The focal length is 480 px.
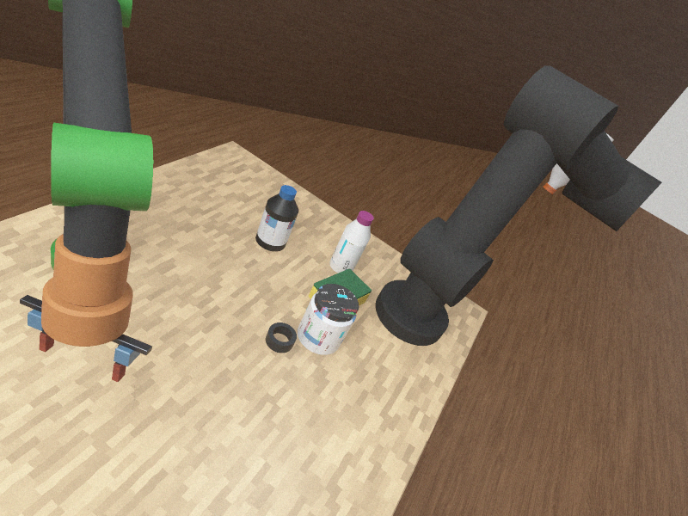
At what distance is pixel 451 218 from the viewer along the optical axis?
802 millimetres

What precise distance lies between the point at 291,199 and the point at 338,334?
27.5 centimetres

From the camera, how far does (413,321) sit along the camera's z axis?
0.875 m

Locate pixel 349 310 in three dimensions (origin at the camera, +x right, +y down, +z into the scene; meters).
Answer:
(0.009, 0.082, 0.739)

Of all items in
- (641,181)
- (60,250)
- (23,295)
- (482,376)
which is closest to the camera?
(60,250)

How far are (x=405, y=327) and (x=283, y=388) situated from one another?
0.259m

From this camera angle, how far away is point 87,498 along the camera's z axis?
519 millimetres

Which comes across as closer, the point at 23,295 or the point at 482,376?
the point at 23,295

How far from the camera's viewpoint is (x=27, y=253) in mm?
723

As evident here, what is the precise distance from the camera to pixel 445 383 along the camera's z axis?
0.838 m

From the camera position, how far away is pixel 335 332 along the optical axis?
74.3 centimetres

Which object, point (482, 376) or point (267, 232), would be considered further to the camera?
point (482, 376)

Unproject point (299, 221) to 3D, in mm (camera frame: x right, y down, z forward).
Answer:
(-97, -80, 1036)

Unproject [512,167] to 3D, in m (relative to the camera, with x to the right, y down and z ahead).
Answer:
(0.260, -0.140, 0.734)

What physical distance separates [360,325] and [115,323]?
50.1cm

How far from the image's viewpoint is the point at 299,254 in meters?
0.954

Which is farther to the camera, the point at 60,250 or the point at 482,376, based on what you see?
the point at 482,376

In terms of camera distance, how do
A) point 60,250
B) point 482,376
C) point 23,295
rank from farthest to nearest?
point 482,376
point 23,295
point 60,250

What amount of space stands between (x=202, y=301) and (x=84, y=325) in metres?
0.364

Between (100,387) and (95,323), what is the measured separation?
24.5cm

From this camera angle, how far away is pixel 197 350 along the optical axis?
2.314ft

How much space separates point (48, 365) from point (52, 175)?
0.373 metres

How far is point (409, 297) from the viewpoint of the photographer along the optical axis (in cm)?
86.4
